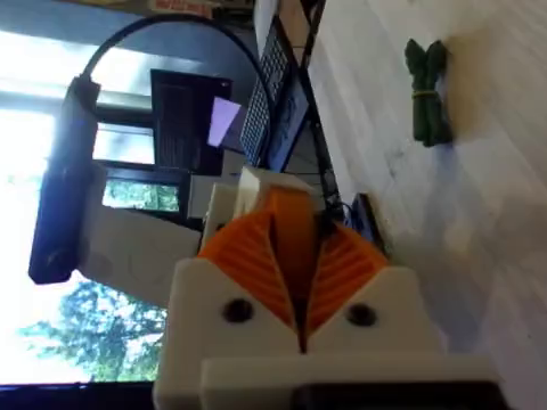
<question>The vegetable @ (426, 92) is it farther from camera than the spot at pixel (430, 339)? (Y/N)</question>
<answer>Y</answer>
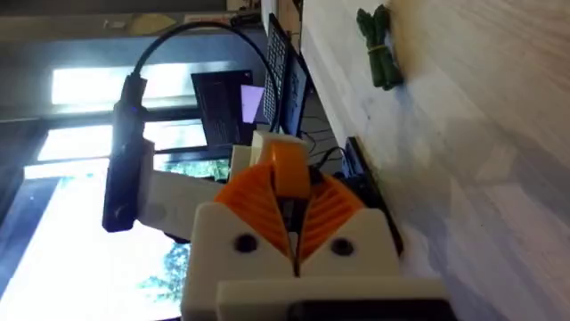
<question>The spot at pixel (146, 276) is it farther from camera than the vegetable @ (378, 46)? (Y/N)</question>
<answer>Y</answer>
